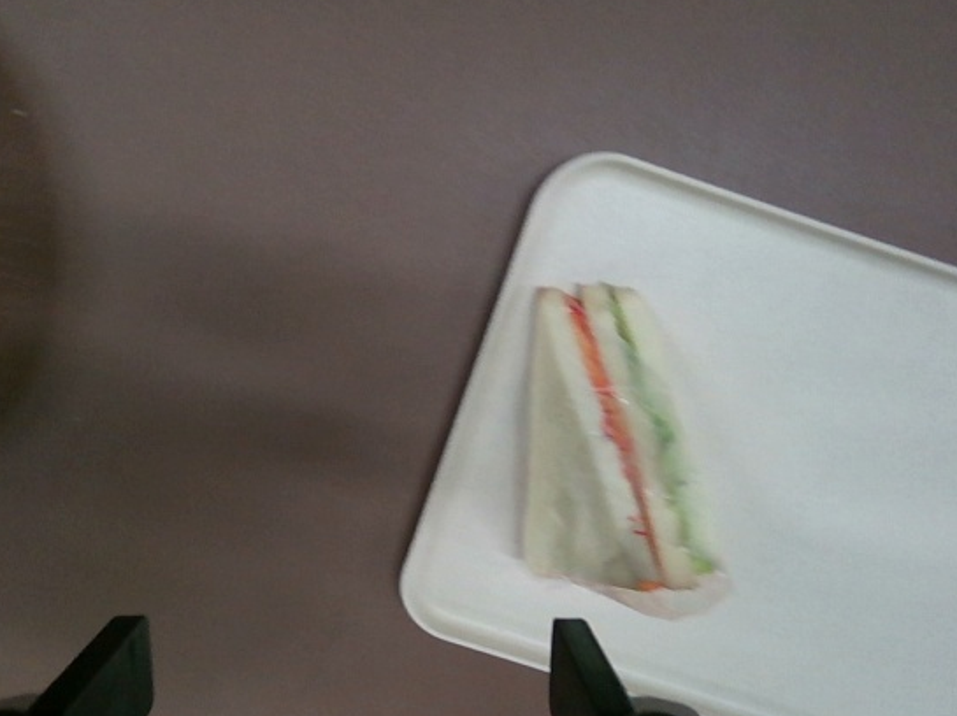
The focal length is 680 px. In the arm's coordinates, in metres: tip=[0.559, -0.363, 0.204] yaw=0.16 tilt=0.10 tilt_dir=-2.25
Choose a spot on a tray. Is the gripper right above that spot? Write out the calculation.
Tray: pixel (824, 502)
Where the gripper would land: (410, 417)
Error right in the picture ≈ 0.218 m
Error up in the picture ≈ -0.045 m
Picture right, in the arm's axes = (cos(yaw), sin(yaw)) = (cos(0.16), sin(0.16)) = (0.987, 0.159)
Picture up, in the arm's axes = (-sin(yaw), cos(yaw)) = (-0.159, 0.987)
Move = error right × picture right + error up × picture up = 0.218 × (0.987, 0.159) + (-0.045) × (-0.159, 0.987) = (0.222, -0.010) m
Goal = tip + move = (0.559, -0.363) + (0.222, -0.010) = (0.781, -0.373) m
Length of the move = √(0.222² + (-0.010)²) = 0.222 m
Lined up (within 0.02 m)? 0.222 ≥ 0.02, so no
